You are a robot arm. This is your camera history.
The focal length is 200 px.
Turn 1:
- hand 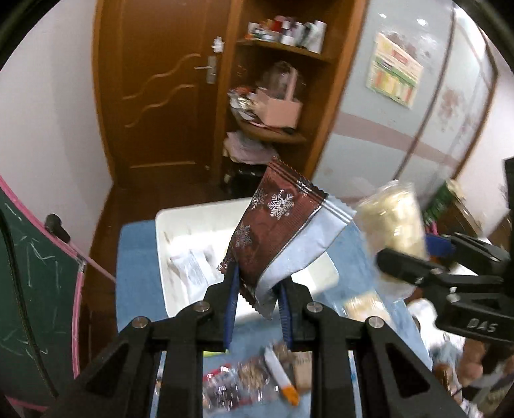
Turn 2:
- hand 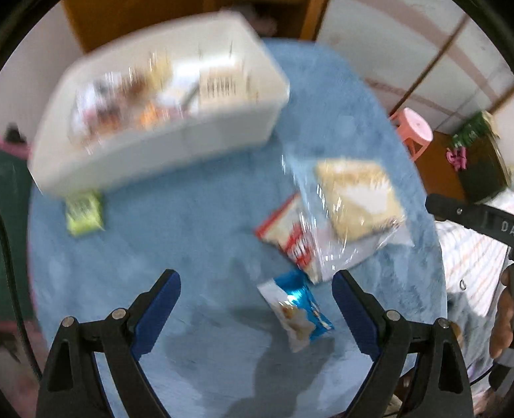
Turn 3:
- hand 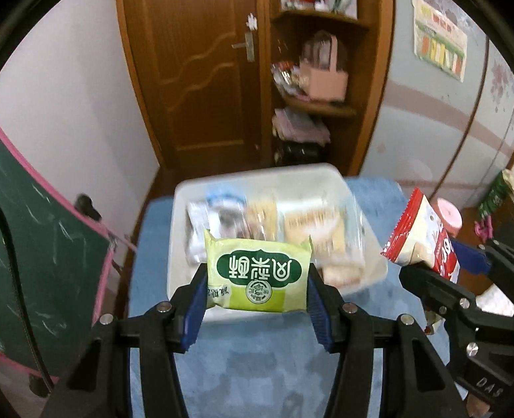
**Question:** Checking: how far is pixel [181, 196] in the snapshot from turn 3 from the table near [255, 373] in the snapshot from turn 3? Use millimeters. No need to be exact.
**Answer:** 354

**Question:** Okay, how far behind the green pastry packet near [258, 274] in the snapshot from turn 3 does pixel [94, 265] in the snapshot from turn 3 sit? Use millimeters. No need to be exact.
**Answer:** 369

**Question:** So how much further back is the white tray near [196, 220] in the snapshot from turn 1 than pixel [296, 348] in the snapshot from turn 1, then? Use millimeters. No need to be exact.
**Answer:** 381

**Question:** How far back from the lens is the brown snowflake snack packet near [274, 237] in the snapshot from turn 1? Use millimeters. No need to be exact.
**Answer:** 98

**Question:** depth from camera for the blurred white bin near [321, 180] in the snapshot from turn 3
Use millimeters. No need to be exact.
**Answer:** 409

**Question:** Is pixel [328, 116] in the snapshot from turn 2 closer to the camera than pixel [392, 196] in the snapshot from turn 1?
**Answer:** no

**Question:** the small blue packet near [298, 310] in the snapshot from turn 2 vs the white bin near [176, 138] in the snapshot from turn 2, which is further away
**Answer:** small blue packet

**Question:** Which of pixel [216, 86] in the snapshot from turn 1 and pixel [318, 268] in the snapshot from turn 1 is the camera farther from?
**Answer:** pixel [216, 86] in the snapshot from turn 1

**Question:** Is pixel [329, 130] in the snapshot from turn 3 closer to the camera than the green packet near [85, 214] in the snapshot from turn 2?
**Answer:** no

